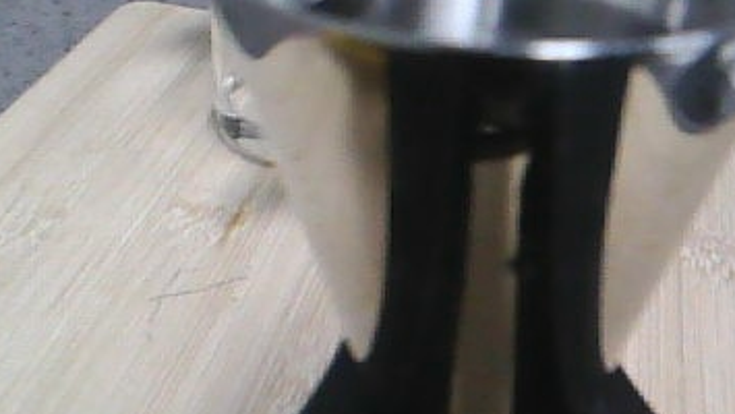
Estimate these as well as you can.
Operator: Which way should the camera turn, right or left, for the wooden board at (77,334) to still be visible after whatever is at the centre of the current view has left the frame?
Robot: left
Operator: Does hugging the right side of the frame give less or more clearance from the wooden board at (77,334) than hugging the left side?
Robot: more
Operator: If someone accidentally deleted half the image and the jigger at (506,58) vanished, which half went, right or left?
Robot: right
